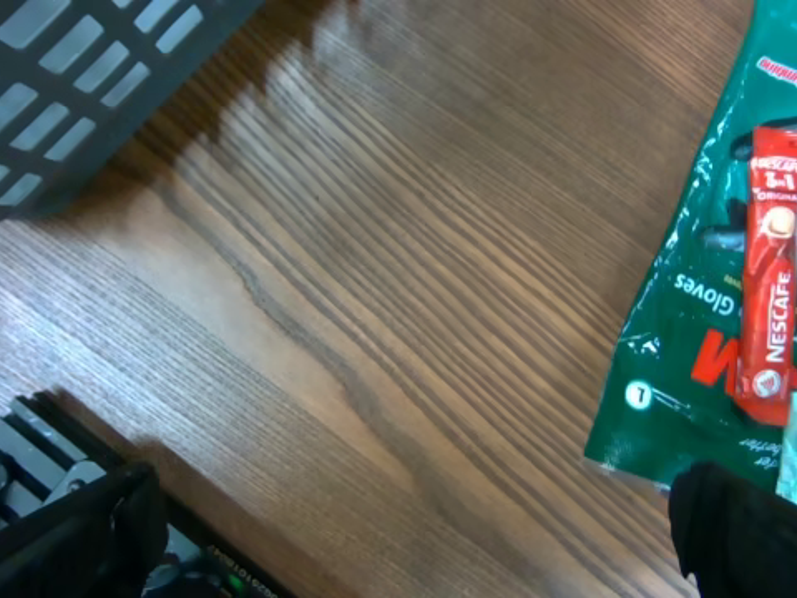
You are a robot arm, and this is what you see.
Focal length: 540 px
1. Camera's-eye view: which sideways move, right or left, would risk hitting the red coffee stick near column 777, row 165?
right
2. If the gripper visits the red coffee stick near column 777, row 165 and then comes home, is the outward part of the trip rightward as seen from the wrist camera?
yes
